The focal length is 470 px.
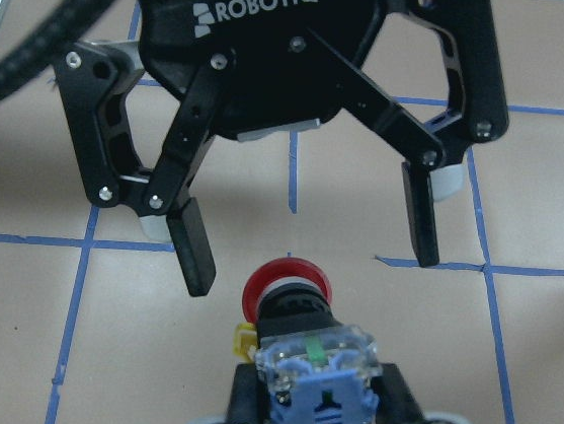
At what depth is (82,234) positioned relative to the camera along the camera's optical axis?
21.88 inches

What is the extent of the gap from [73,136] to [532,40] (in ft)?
2.528

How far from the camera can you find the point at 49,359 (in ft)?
1.620

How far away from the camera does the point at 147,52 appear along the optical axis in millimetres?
158

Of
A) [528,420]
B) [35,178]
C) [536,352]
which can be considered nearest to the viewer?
[528,420]

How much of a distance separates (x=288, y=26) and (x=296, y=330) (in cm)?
9.9

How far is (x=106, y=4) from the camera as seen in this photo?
5.71 inches

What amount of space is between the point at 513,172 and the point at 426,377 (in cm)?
30.2

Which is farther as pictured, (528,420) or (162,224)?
(528,420)

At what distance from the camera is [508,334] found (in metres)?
0.535

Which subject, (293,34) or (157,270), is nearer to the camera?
(293,34)

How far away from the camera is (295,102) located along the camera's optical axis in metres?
0.162

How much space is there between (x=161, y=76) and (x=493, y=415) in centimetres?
50.3

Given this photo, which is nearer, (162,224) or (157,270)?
(162,224)

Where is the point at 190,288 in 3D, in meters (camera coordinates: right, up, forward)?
(-0.038, -0.032, 0.196)

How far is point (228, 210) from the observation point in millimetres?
580

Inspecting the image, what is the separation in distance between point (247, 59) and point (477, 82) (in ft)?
0.251

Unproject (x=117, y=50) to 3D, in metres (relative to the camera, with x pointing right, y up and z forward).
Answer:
(-0.057, 0.056, 0.166)

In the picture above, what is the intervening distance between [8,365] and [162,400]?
16.7 cm

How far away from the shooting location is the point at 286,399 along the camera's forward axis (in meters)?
0.138

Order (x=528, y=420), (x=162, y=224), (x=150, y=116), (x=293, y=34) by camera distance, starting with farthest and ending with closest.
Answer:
1. (x=150, y=116)
2. (x=528, y=420)
3. (x=162, y=224)
4. (x=293, y=34)

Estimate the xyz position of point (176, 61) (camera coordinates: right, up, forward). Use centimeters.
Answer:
(-3.5, 5.0, 15.8)

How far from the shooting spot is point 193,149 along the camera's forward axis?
16.8 centimetres
